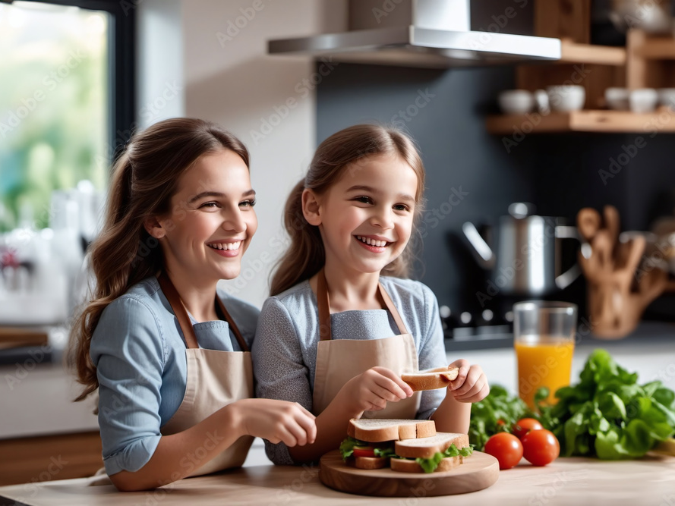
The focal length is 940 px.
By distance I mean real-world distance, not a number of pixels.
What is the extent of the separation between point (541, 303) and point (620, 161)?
3.77 feet

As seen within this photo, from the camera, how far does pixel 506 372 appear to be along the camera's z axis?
8.75 ft

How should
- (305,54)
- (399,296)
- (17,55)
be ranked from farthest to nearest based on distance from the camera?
(17,55)
(305,54)
(399,296)

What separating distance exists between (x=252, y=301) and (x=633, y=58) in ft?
4.92

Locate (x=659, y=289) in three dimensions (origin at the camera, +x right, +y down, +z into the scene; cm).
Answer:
(106, 12, 309)

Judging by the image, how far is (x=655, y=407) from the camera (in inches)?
60.8

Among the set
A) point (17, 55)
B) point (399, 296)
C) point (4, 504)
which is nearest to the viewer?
point (4, 504)

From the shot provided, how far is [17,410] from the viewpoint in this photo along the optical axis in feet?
7.47

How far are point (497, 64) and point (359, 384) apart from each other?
5.07 feet

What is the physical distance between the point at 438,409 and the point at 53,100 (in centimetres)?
198

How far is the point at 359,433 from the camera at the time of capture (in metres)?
1.30

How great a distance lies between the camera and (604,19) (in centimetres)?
311

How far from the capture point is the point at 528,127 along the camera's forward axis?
9.73 feet

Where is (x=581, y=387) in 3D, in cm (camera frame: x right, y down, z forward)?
(42, 23, 161)

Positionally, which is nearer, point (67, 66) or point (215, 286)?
point (215, 286)

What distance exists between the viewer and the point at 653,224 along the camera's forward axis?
3.26 metres

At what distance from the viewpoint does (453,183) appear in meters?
3.03

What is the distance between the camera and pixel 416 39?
2.00m

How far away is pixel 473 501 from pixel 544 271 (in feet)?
6.15

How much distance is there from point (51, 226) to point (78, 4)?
28.4 inches

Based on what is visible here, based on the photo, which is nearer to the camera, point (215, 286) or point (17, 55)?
point (215, 286)

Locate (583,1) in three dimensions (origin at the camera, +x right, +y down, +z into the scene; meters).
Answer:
(0.81, -0.83, 3.09)
